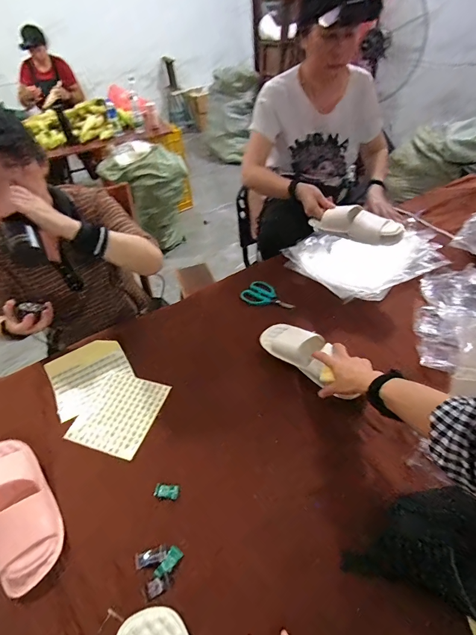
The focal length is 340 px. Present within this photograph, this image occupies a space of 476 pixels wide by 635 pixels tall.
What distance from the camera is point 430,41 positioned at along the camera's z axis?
2016 mm

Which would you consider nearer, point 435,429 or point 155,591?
point 435,429

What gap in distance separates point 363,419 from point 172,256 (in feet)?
7.147

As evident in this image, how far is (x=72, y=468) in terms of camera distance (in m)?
0.638

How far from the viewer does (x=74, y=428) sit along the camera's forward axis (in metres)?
0.697

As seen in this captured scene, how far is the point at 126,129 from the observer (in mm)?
2365

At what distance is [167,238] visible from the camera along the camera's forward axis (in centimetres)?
232.7

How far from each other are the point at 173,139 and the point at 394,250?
1.949 m

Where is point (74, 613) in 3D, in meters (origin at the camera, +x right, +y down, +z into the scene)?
(-0.235, 0.425, 0.489)

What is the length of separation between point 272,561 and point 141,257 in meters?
0.677

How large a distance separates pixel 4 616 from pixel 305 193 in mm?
1040

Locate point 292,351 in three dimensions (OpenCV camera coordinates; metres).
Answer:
(0.118, 0.073, 0.734)

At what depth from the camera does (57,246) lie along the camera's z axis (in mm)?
891

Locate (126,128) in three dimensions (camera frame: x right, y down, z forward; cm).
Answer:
(-77.6, -131.2, 236.2)

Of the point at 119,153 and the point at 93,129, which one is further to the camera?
the point at 93,129

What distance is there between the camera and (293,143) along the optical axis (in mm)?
1126

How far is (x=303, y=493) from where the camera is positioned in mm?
596

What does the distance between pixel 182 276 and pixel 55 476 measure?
3.107 feet

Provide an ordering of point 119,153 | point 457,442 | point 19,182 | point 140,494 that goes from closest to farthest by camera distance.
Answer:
1. point 457,442
2. point 140,494
3. point 19,182
4. point 119,153

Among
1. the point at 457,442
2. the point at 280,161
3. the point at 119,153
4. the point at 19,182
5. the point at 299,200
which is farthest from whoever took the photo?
the point at 119,153

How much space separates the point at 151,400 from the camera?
730 mm

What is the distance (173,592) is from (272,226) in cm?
95.6

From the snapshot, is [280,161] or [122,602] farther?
[280,161]
